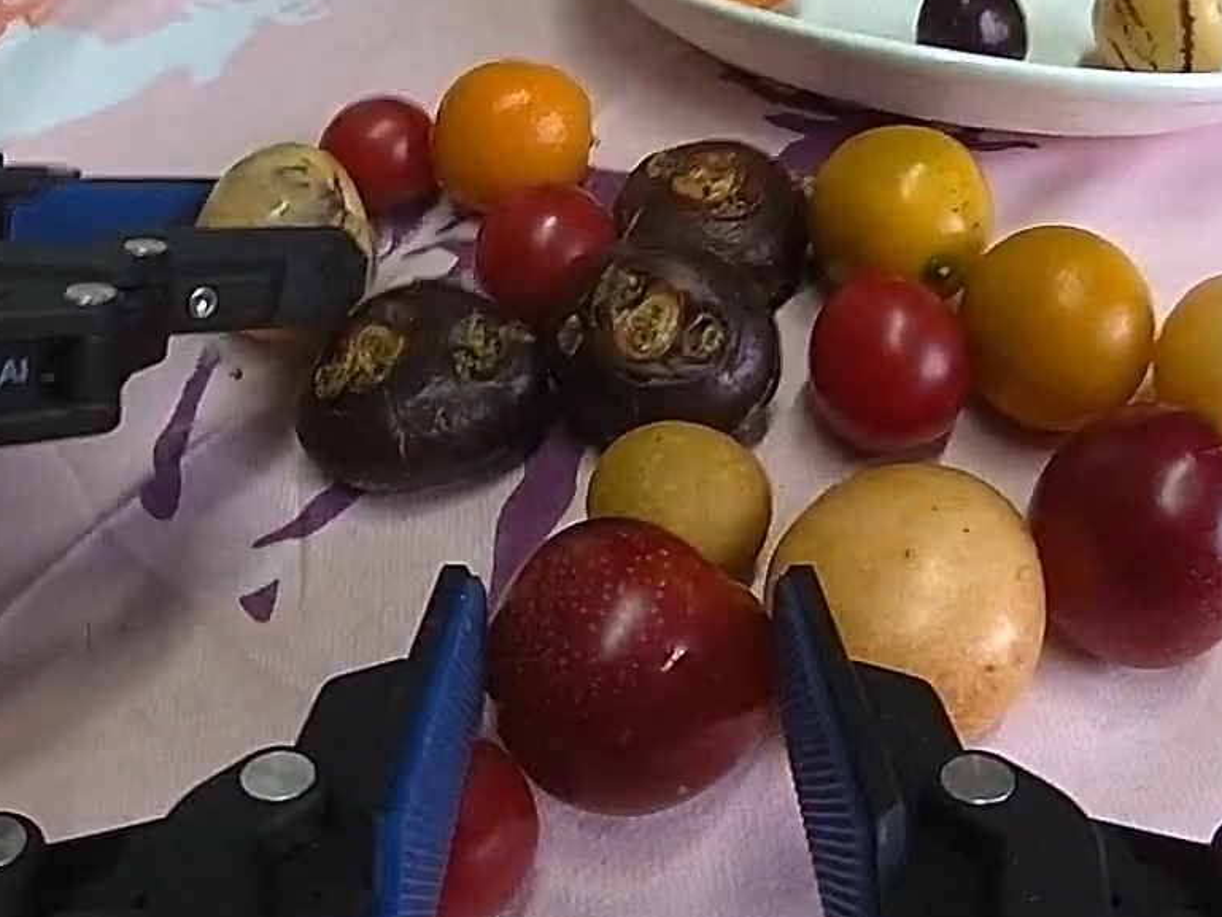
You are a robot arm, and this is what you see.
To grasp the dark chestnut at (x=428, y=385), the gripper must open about 1.8 in.
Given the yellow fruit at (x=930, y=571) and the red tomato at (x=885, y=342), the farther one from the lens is the red tomato.
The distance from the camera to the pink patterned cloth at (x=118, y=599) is 6.4 in.
